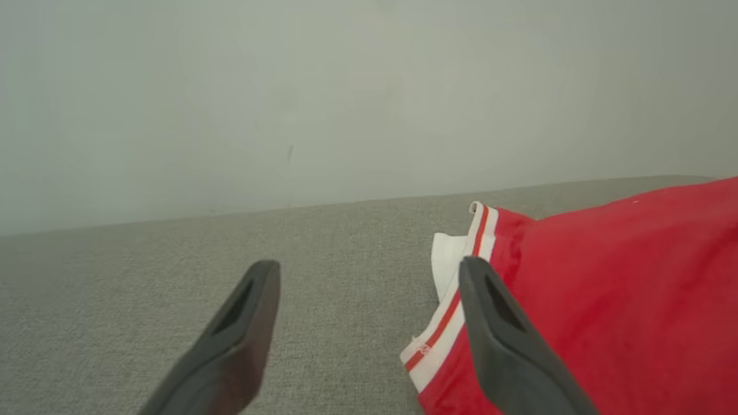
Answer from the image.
### Where along the depth axis is pixel column 402, row 390, counting from the camera, in cm? Tell me briefly.
Somewhere near 20.5 centimetres.

### Please identify which of pixel column 580, row 142 and pixel column 332, row 254 is nearest the camera. Tell me briefly.
Closer: pixel column 332, row 254

### How far does pixel column 106, row 139 lie from the point of view of this shot, in cm? Tell me briefly.
Maybe 51.1 centimetres.

